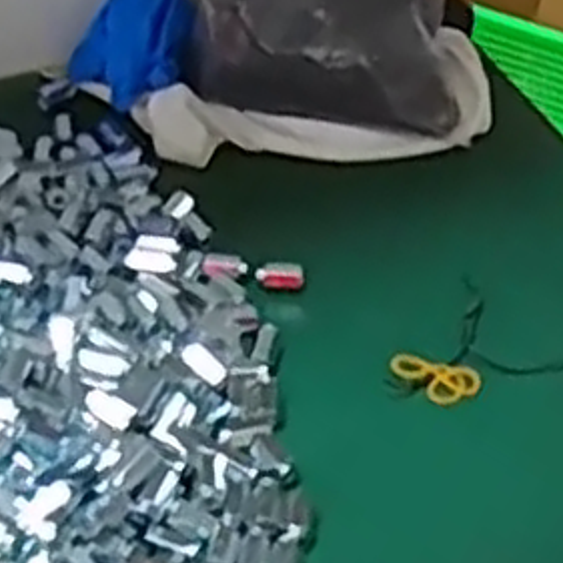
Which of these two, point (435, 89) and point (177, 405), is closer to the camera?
point (177, 405)

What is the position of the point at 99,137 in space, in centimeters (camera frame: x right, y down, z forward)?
(-9.5, -7.6, 69.4)

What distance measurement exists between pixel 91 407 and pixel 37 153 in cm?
18.3

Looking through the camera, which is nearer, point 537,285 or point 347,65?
point 537,285

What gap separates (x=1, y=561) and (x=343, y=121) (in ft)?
1.04

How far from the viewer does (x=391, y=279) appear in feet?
2.05

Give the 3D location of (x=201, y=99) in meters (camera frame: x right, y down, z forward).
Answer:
(-0.041, -0.095, 0.679)

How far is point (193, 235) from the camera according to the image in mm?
634

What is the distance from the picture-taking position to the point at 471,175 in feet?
2.24

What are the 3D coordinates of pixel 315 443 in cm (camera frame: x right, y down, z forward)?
(1.4, 6.8, 54.4)

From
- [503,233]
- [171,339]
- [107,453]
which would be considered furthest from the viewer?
[503,233]

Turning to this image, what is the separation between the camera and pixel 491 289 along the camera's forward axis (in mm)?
616

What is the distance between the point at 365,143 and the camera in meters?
0.69

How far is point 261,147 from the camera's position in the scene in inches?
27.30

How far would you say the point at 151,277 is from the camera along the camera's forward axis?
1.974 ft

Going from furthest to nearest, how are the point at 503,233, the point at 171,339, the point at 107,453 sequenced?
1. the point at 503,233
2. the point at 171,339
3. the point at 107,453

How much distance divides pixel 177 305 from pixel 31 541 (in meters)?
0.15

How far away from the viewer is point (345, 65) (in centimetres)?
68.4

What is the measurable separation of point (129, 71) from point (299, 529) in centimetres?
29.3

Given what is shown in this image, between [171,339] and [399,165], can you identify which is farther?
[399,165]

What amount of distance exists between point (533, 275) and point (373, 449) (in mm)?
136

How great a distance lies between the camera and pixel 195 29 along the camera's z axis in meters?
0.69

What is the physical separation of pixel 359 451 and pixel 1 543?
0.495ft
